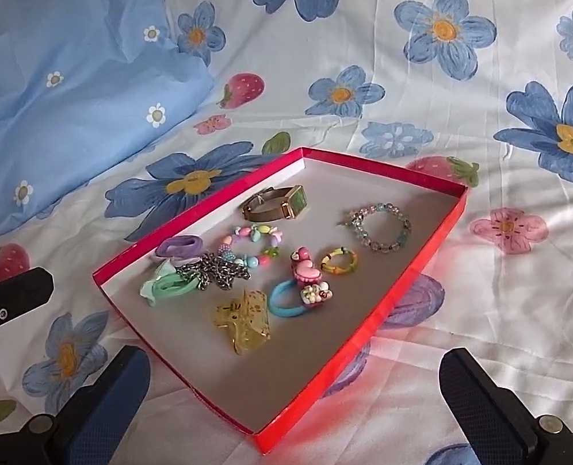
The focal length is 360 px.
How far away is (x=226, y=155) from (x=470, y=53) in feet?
1.514

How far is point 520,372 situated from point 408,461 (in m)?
0.094

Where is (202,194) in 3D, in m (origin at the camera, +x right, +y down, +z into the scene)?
(-0.111, -0.051, 0.460)

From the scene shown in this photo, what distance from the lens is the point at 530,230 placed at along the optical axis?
29.5 cm

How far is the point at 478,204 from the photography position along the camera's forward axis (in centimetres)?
35.1

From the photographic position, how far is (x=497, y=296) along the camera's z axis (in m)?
0.233

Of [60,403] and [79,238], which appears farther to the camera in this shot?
[79,238]

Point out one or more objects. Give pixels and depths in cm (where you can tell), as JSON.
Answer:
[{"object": "blue pillow", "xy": [54, 95], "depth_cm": 63.3}, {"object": "watch", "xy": [275, 204]}, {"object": "bead bracelet", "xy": [379, 222]}, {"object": "flower-print bedsheet", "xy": [400, 53], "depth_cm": 55.7}, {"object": "red tray", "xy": [422, 250], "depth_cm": 24.1}]

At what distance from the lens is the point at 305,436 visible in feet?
0.543

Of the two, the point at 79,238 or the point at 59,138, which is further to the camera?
the point at 59,138

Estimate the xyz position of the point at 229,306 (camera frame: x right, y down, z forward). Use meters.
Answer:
(-0.038, 0.049, 0.229)

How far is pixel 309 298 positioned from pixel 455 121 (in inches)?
17.69

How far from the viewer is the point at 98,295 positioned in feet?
1.047

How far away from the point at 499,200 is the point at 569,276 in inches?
5.38

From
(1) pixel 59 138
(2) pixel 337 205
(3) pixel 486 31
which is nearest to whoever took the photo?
(2) pixel 337 205

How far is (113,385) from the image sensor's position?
0.080 metres

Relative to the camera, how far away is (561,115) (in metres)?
0.449

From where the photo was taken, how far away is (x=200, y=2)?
71.5 cm
